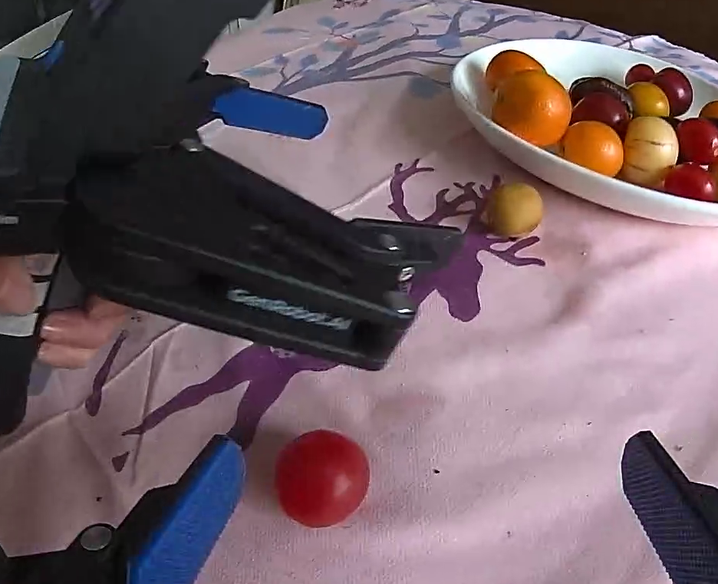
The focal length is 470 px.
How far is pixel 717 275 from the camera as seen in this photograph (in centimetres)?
19.3

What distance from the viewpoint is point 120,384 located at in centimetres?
19.0

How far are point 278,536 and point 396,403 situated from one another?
0.214 ft

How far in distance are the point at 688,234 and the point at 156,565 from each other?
275mm

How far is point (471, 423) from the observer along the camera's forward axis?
162 mm

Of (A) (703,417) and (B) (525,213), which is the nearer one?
(A) (703,417)

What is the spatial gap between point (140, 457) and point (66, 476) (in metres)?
0.038

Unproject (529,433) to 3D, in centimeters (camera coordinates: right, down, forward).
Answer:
(6.0, 5.1, 15.5)

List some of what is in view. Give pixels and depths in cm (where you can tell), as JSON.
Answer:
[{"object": "white bowl", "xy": [471, 97]}, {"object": "small tan fruit", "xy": [513, 209], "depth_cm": 21.1}, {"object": "red fruit", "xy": [321, 477], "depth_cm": 13.2}]

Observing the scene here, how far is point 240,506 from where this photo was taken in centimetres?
14.8

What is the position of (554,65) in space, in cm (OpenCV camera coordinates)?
(15.9, -19.6, 34.6)

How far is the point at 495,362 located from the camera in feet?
0.584

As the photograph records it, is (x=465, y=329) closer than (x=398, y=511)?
No

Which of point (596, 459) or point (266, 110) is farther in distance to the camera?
point (266, 110)

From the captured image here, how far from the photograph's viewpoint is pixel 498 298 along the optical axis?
0.200m

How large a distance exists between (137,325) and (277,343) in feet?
0.449

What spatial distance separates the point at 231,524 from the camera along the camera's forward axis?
144 millimetres

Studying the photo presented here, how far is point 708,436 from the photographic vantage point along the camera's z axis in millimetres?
138
